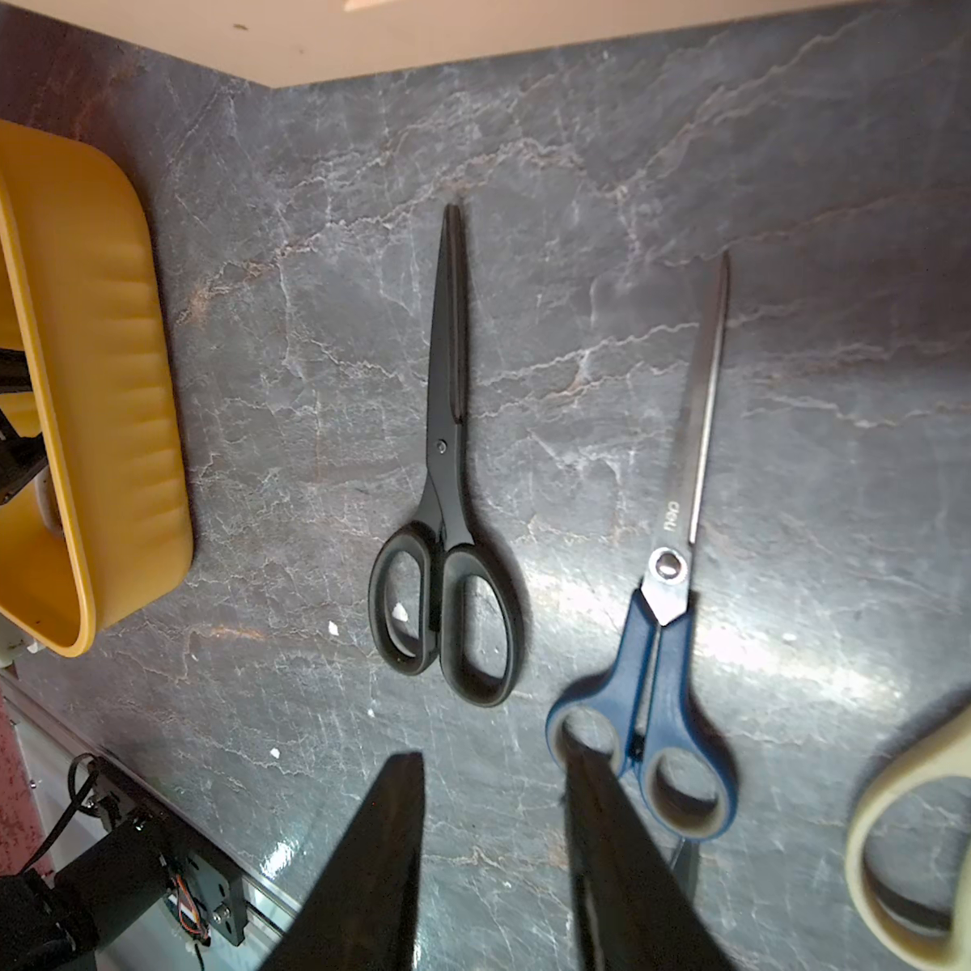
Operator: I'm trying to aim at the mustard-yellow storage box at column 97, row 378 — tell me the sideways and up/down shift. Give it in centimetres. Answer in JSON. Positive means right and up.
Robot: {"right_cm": -18, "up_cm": 1}
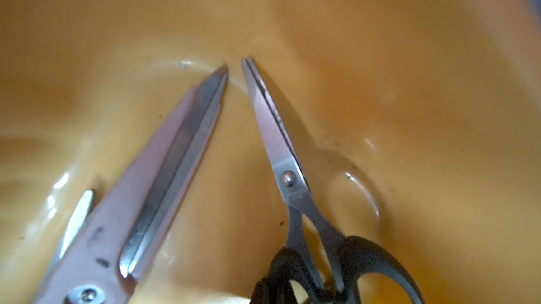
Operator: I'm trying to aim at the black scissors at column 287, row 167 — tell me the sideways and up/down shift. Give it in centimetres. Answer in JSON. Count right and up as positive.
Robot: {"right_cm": 1, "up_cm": 5}
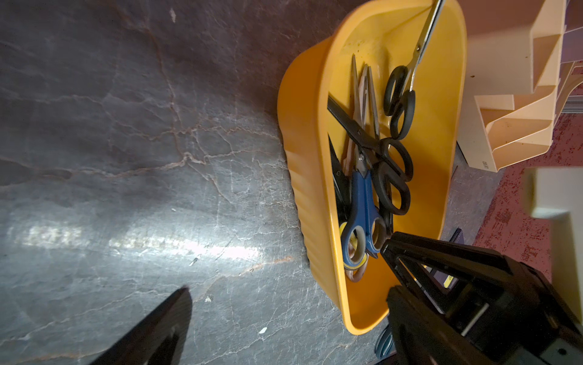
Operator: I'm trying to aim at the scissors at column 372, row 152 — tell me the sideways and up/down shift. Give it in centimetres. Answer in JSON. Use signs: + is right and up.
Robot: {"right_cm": 8, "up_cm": 2}
